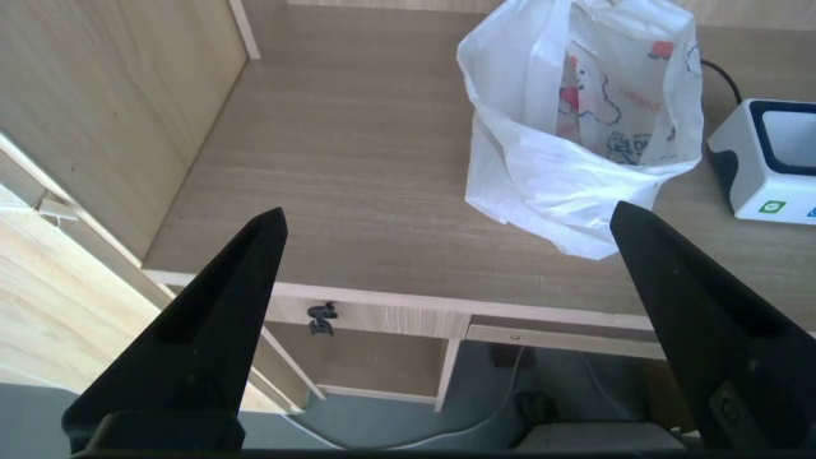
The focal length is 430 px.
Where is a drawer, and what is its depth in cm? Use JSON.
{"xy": [370, 318], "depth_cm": 46.2}
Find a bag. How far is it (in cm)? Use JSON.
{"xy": [582, 72], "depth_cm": 50.1}
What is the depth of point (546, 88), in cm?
48.3
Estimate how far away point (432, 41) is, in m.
0.580
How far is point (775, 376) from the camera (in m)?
0.070
